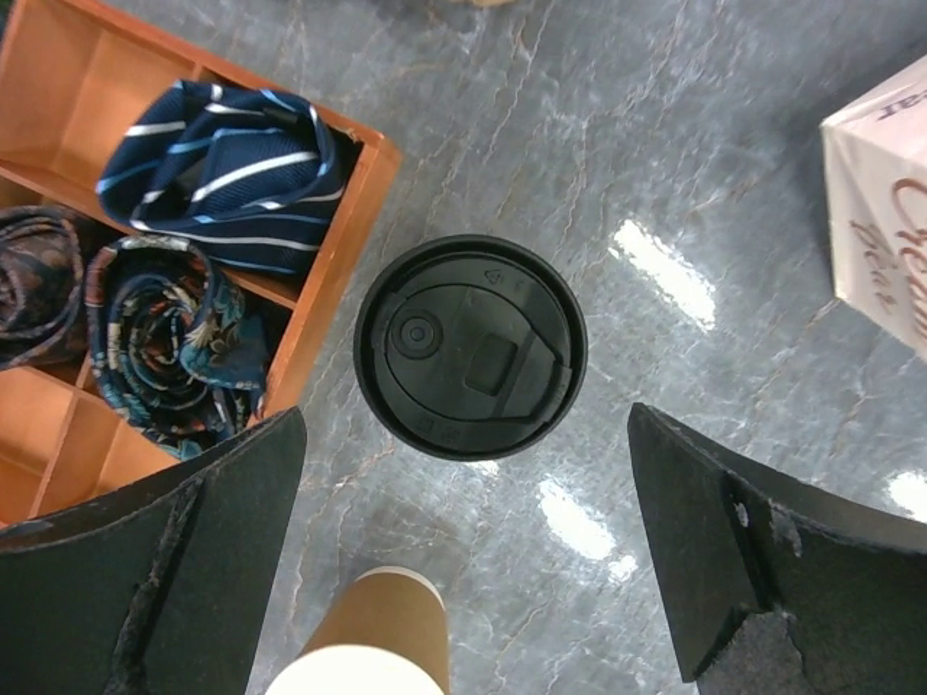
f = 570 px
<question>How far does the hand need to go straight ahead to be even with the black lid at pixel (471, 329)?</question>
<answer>0.055m.</answer>
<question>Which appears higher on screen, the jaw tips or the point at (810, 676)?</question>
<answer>The jaw tips.</answer>
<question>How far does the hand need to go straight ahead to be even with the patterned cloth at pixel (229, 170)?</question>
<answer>0.125m.</answer>
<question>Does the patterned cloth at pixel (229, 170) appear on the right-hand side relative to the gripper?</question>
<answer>No.</answer>
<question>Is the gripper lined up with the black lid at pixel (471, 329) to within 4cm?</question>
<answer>Yes.</answer>
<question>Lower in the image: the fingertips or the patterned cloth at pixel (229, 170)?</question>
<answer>The fingertips.</answer>
